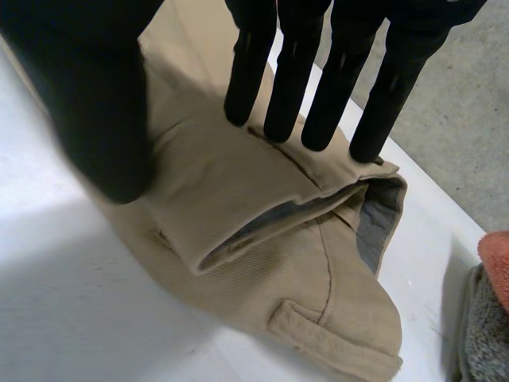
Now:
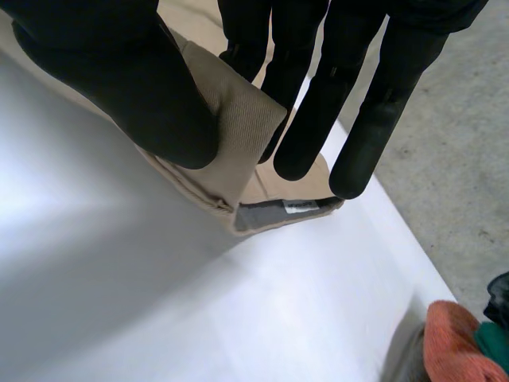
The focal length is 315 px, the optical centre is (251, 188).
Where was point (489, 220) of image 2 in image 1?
out of view
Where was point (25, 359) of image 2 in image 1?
out of view
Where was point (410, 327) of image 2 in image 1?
[460, 274]
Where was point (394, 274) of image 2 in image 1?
[425, 218]
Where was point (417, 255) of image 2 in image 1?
[444, 200]
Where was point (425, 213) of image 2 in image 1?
[442, 153]
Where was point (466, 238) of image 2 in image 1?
[496, 170]
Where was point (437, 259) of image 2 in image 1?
[466, 203]
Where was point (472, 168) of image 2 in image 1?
[488, 87]
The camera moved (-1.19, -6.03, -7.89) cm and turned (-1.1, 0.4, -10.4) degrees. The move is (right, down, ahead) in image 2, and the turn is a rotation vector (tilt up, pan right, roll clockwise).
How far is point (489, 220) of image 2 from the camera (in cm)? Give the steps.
In image 1: out of view, so can't triangulate
Estimated depth ≈ 55.9 cm
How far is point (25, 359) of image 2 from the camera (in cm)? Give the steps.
In image 1: out of view, so can't triangulate
Estimated depth ≈ 14.8 cm
